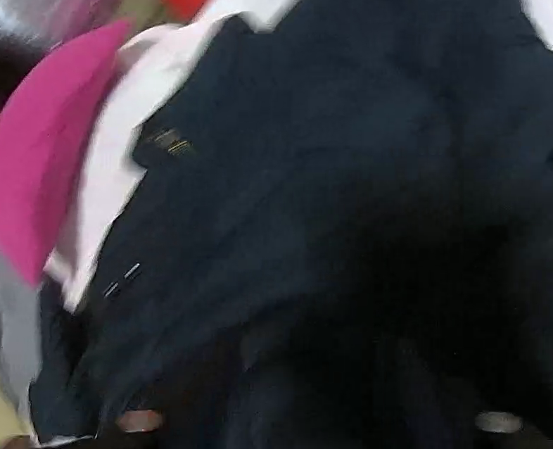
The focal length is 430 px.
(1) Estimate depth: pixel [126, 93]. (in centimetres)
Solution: 58.2
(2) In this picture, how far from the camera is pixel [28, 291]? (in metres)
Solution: 0.676
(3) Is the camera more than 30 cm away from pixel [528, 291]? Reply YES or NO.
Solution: NO
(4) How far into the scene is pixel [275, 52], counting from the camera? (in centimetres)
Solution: 30.6
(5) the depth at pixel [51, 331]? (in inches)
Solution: 16.0
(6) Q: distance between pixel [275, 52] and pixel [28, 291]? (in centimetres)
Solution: 62.7
